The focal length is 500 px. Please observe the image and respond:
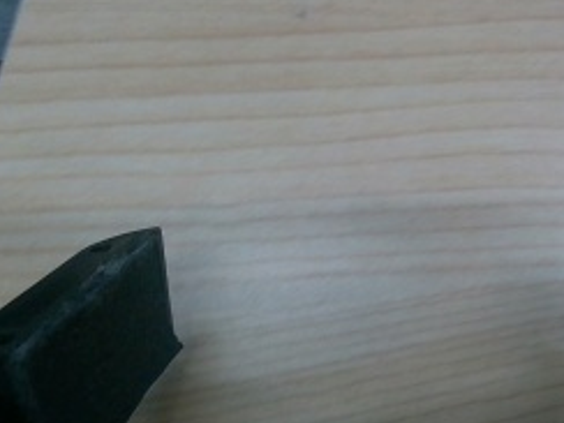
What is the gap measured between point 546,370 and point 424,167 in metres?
0.06

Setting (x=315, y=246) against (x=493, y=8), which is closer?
(x=315, y=246)

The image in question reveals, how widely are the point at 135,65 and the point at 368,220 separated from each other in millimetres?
79

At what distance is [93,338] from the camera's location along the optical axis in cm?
7.2

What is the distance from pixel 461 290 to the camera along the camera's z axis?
107 millimetres

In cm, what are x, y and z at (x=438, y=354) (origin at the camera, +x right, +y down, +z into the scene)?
(3.3, 3.0, 10.1)

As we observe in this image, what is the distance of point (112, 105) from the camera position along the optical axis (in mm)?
142

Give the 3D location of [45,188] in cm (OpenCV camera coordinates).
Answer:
(-5.5, -0.5, 13.0)

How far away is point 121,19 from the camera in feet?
0.52

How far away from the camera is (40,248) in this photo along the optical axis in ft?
0.40

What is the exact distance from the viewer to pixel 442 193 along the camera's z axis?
0.394 feet

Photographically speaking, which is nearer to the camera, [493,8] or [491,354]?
[491,354]

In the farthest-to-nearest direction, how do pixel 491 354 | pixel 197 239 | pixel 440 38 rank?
pixel 440 38
pixel 197 239
pixel 491 354

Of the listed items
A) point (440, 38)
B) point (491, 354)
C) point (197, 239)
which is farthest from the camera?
point (440, 38)

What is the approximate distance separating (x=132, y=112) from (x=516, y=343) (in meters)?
0.11

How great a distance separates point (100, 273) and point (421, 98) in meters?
0.10

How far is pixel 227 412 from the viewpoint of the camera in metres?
0.10

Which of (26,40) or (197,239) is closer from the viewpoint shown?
(197,239)

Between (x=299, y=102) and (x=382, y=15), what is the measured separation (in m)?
0.04

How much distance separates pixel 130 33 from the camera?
0.508 ft

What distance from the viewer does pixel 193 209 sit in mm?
124

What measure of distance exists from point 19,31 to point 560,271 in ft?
0.52

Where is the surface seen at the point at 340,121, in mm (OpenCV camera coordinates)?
(16, -24, 134)
